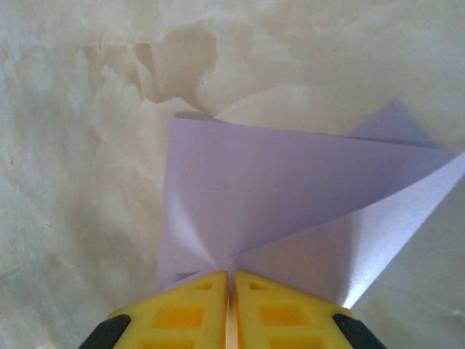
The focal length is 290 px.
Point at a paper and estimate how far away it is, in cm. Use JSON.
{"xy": [310, 211], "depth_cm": 7.6}
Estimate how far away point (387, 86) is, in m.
0.06
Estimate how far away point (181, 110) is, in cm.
10.0
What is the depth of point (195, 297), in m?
0.07
